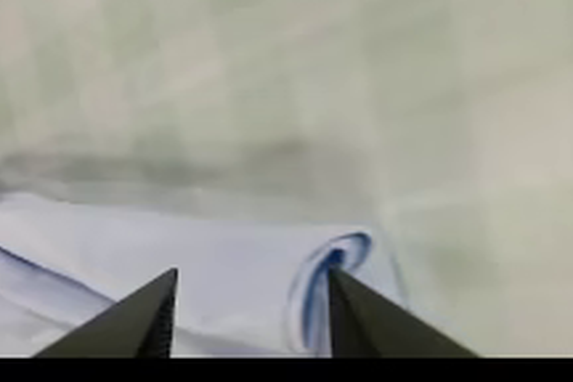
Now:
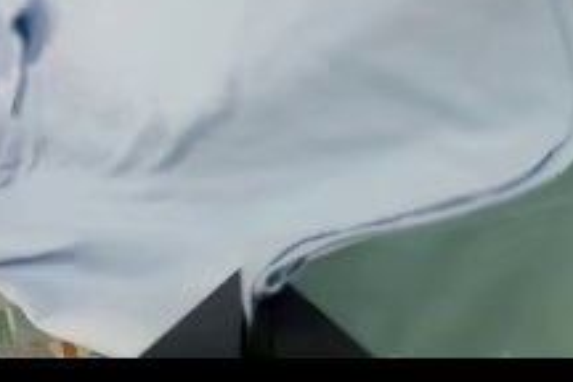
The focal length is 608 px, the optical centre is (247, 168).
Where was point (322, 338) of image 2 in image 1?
on the gripper
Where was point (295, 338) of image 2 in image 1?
on the gripper
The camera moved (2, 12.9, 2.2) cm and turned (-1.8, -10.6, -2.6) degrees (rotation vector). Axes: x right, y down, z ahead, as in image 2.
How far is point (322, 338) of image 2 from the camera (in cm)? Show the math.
Same point in image 1: it moves with the camera, so can't triangulate
Depth ~ 14.0 cm
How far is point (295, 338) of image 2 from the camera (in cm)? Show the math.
Same point in image 1: it moves with the camera, so can't triangulate
Depth ~ 14.1 cm
